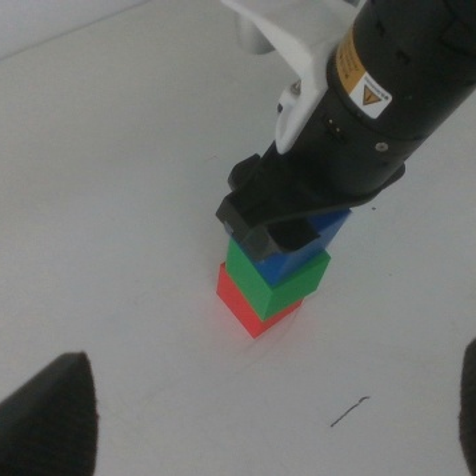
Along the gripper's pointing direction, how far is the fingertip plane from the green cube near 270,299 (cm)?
27.9 cm
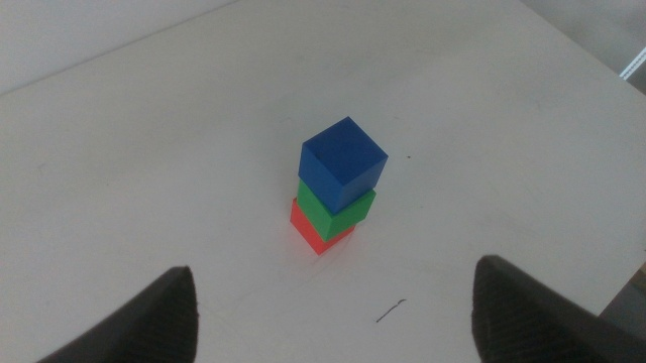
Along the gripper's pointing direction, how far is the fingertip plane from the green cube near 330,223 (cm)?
27.3 cm
